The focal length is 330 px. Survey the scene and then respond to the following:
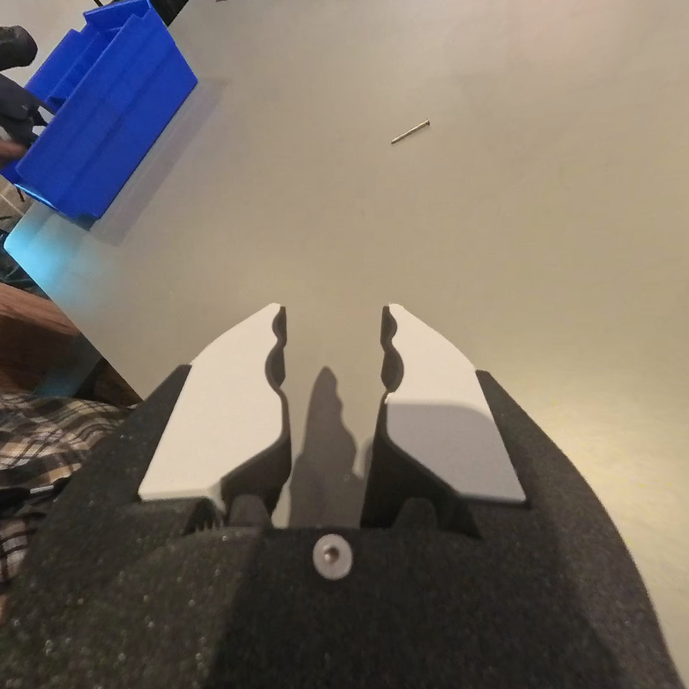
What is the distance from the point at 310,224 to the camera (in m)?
0.30

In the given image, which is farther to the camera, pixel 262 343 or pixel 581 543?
pixel 262 343

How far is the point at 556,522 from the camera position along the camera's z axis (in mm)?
60

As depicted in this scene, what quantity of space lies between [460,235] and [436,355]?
0.17 metres

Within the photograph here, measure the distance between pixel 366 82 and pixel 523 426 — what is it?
1.296 feet

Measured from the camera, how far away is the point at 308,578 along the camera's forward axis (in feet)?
0.16

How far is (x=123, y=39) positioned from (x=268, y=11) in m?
0.22

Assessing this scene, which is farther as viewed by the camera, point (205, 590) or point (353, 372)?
point (353, 372)

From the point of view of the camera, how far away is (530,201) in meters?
0.23

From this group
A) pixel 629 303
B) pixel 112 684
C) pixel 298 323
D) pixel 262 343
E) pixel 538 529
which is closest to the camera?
pixel 112 684

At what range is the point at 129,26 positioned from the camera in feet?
1.27

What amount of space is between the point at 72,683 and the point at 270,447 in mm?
39

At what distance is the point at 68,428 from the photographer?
0.32 m

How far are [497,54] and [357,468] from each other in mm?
366

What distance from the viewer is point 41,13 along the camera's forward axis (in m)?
3.12

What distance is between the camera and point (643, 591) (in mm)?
53

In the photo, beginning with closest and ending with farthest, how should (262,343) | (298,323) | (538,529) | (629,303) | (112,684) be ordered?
(112,684)
(538,529)
(262,343)
(629,303)
(298,323)

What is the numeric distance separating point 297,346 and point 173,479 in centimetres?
20.2

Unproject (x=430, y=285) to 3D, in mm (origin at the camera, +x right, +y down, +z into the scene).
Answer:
(62, -44, 238)

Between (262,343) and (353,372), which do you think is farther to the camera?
(353,372)

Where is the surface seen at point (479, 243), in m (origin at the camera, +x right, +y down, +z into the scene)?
(0.096, -0.073, 0.234)

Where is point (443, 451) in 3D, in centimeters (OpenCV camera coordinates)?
(2.1, 2.3, 7.2)

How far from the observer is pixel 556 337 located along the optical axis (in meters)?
0.20
